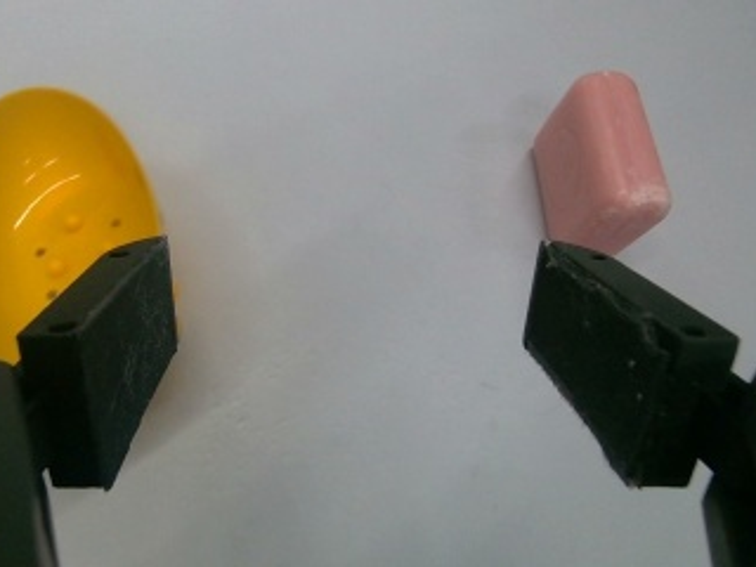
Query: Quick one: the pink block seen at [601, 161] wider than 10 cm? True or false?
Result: false
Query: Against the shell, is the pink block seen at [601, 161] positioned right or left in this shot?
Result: right
